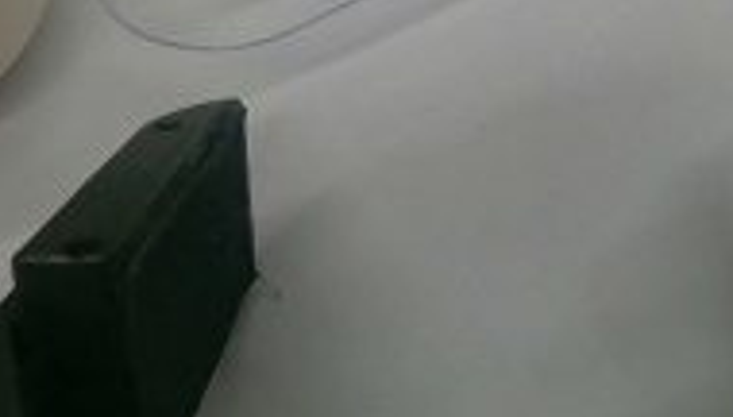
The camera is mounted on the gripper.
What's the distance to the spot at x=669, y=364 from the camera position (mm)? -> About 137 mm
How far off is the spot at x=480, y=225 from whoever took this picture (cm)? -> About 15 cm
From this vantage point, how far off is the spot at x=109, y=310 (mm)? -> About 71 mm
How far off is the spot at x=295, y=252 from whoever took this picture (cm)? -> About 15 cm
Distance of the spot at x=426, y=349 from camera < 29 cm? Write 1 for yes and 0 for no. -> 1
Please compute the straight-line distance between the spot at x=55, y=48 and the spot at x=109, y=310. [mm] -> About 112 mm
